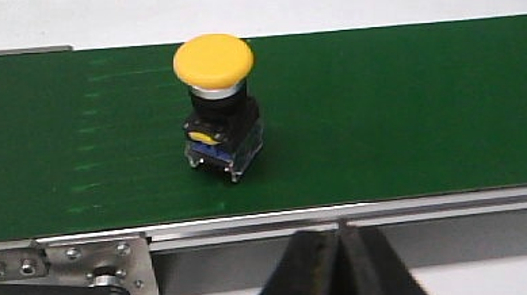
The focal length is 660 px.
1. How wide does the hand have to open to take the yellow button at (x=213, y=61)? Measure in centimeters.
3.8 centimeters
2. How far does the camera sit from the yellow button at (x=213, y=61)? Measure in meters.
0.320 meters
